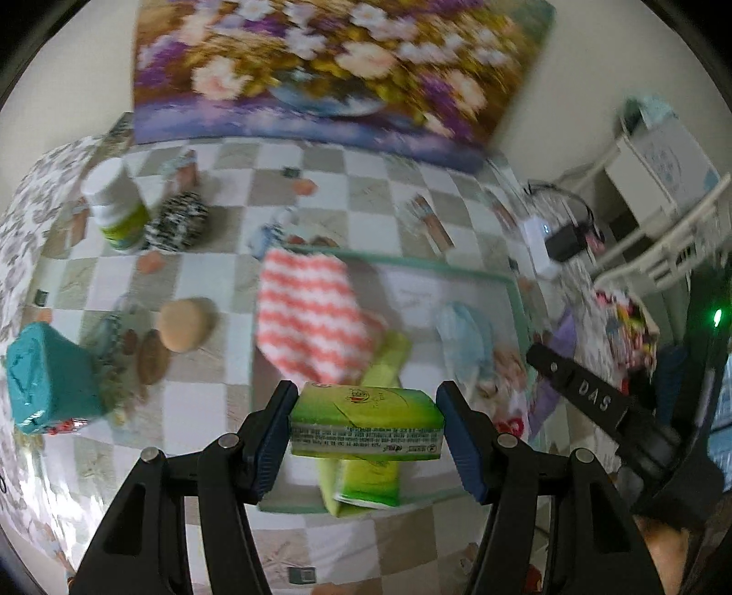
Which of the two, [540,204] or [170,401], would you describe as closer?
[170,401]

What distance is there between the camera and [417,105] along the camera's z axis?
0.331 metres

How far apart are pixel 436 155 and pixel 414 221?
0.550 ft

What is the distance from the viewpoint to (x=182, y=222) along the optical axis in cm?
21.9

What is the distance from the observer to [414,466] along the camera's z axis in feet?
0.769

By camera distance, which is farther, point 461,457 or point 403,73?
point 403,73

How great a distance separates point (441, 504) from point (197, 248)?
36.5 cm

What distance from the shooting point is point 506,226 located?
0.409 m

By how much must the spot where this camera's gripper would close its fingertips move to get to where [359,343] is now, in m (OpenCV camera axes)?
(-0.004, -0.012, 0.088)

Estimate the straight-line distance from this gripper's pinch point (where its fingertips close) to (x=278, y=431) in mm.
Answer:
54

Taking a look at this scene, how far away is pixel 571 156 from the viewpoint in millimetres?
452

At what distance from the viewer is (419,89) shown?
0.308 m

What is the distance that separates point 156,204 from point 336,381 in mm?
306

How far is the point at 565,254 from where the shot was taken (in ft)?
1.185

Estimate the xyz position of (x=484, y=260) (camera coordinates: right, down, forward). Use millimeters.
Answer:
(166, -75, 361)

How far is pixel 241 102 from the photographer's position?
0.286 m

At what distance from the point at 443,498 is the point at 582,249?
1.330ft

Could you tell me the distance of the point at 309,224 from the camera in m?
0.302

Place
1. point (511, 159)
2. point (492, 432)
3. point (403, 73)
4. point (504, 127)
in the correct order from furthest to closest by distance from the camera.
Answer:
point (511, 159)
point (504, 127)
point (403, 73)
point (492, 432)

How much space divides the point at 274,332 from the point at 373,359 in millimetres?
93

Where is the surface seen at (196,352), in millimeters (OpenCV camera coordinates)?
(-152, 34, 221)

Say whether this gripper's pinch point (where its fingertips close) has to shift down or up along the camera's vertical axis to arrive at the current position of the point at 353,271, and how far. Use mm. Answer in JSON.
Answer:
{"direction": "up", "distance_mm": 79}

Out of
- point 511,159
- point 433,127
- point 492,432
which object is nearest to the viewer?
point 492,432

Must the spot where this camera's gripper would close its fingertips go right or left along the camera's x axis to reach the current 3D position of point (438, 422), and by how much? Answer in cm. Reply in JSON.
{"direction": "right", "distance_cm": 2.8}

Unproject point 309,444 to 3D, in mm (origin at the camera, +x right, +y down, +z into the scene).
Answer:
(-20, 48, 94)

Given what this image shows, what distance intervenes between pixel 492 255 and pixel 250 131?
404mm

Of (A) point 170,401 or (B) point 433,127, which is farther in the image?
(B) point 433,127
